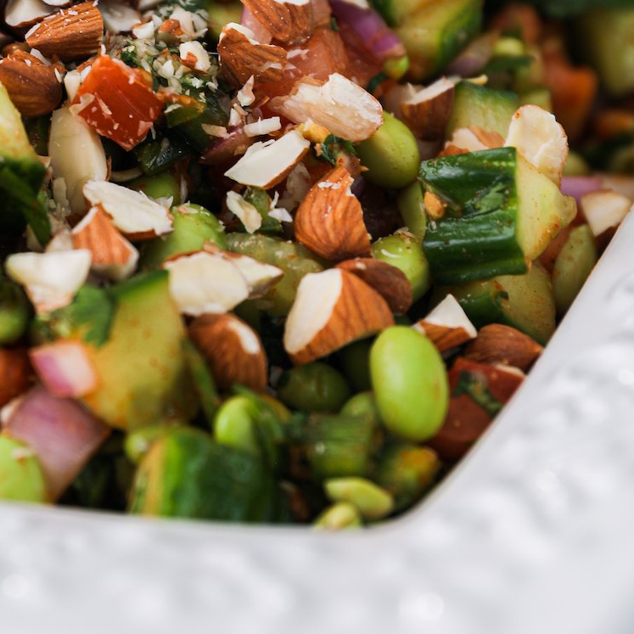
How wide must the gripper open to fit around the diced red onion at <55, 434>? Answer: 10 mm, roughly.
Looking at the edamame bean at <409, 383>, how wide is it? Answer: Something like 8 mm.
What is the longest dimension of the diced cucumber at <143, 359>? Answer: It's about 17 mm long.
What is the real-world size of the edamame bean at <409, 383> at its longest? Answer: Probably 12 mm.
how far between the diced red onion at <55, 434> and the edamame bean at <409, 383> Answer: Around 38 mm, point to point.
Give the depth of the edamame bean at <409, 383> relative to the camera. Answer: 275 mm from the camera.
